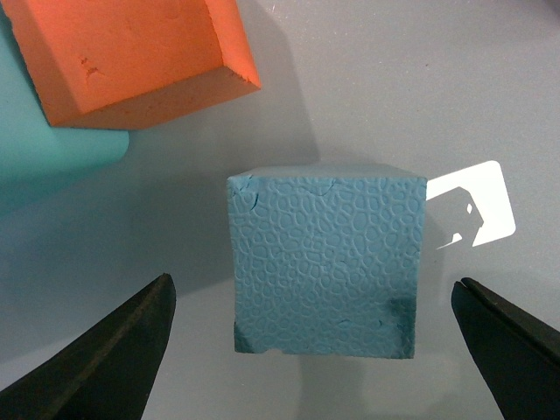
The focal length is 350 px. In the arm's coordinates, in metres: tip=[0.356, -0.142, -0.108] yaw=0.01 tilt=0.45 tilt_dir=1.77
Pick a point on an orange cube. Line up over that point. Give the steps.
Orange cube: pixel (130, 53)
Spot straight below the gripper: (310, 283)
Offset right in the picture ≈ -0.056 m
Offset up in the picture ≈ 0.069 m
Picture right, in the arm's axes = (cos(yaw), sin(yaw)) = (cos(0.01), sin(0.01)) = (1.000, 0.010)
Picture up, in the arm's axes = (-sin(yaw), cos(yaw)) = (-0.010, 1.000)
Move = offset right × picture right + offset up × picture up = -0.056 × (1.000, 0.010) + 0.069 × (-0.010, 1.000) = (-0.057, 0.068) m
Target = tip + move = (0.356, -0.142) + (-0.057, 0.068) = (0.299, -0.074) m
Length of the move = √((-0.057)² + 0.068²) = 0.089 m
Lined up already (within 0.02 m)? 0.089 ≥ 0.02, so no
